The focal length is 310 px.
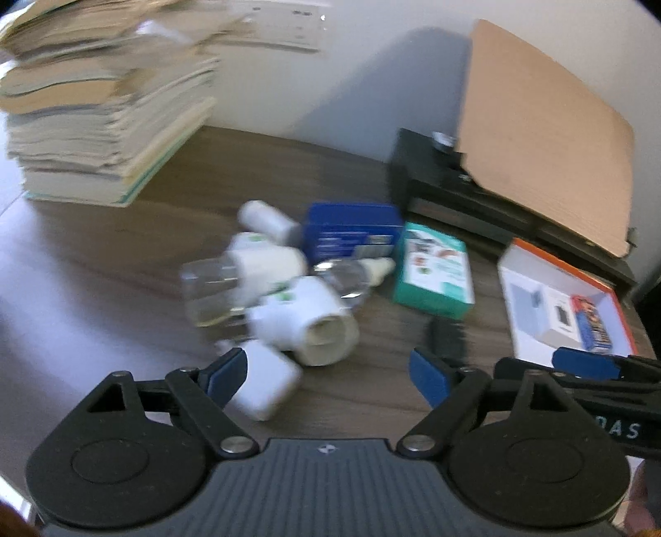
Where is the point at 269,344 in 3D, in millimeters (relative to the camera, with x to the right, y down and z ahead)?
(-41, 43, 206)

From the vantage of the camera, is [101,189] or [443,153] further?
[443,153]

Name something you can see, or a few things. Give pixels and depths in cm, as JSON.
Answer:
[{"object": "round white plug-in", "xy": [307, 326], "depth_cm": 19.6}, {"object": "table", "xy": [123, 298], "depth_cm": 22.6}, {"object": "white plug cube", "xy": [264, 382], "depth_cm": 18.1}]

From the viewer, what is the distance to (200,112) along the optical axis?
1.373 ft

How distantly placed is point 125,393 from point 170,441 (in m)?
0.032

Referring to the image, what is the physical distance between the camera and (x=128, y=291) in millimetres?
232

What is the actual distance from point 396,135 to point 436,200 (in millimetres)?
172

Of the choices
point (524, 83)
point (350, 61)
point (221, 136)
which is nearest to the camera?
point (524, 83)

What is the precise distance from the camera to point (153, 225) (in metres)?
0.290

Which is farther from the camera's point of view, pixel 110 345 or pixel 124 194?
pixel 124 194

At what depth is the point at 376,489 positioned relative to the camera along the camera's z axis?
0.047 metres

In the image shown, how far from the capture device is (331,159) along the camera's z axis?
0.468 metres

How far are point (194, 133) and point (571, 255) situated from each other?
639 mm

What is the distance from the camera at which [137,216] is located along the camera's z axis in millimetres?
293

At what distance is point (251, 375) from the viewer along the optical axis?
0.182 meters

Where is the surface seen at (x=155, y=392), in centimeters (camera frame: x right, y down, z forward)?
(-5.6, 3.6, 8.3)

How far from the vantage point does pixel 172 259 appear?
0.266m

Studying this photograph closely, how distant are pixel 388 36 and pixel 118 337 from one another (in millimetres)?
521
